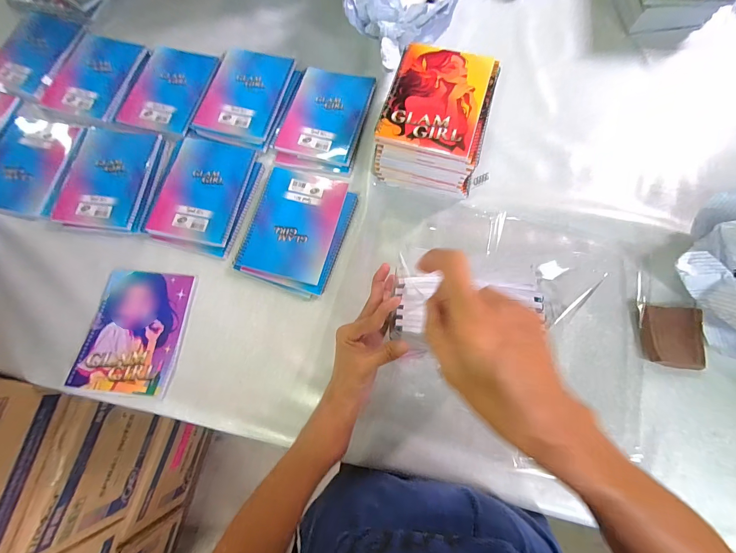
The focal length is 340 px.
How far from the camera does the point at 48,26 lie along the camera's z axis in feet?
2.577

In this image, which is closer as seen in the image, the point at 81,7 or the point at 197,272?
the point at 197,272

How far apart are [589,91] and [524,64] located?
141 millimetres

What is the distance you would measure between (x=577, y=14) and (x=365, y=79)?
486mm

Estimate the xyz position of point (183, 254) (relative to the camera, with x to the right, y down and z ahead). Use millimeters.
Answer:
(-329, -39, 600)

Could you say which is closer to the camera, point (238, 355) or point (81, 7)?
point (238, 355)

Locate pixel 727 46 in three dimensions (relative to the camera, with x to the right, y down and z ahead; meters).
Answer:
(0.716, -0.459, 0.670)

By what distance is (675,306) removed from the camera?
1.708 ft

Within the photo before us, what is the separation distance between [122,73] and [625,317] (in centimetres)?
108.3

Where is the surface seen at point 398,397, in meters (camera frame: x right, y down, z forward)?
(0.045, 0.182, 0.507)

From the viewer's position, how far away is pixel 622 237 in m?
0.578

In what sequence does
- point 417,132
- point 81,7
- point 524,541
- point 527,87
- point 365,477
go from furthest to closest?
point 81,7, point 527,87, point 417,132, point 365,477, point 524,541

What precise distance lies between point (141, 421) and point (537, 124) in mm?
1107

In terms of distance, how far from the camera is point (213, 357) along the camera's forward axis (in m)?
0.545

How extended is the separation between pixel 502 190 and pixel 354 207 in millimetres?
272

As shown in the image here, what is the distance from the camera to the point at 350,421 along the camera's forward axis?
378 millimetres

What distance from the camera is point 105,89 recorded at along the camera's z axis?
0.705m

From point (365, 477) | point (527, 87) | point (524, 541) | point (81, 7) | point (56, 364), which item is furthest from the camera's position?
point (81, 7)

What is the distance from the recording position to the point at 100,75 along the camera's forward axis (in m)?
0.711

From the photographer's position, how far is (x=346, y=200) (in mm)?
612

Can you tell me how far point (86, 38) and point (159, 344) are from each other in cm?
72.7

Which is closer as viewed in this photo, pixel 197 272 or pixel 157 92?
pixel 197 272

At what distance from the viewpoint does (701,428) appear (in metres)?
0.488
